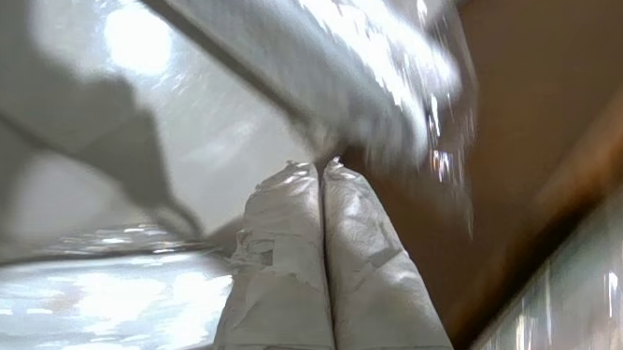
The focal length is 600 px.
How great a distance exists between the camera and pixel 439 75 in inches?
9.75

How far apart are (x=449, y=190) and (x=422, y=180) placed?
0.044 ft

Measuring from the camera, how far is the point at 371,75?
24.0cm

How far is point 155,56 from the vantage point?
320 millimetres

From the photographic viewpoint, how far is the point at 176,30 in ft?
1.05

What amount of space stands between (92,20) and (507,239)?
222 millimetres

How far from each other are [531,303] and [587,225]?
0.04m

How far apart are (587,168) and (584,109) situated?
0.03 meters

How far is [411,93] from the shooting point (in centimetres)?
24.5

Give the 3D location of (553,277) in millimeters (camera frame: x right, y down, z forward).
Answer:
(76, 33, 194)

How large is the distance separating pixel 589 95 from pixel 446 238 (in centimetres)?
7.6

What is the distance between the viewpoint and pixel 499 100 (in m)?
0.28

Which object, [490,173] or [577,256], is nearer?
[577,256]

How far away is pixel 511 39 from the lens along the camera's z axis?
31.1 cm

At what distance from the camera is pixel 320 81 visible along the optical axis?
0.25 meters

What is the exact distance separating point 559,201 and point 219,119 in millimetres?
189

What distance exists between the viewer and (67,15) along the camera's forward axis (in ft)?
0.98

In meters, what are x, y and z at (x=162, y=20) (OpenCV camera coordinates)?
(-0.078, -0.080, 0.315)

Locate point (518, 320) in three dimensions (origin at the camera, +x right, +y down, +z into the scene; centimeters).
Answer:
(6.4, 4.6, 19.0)
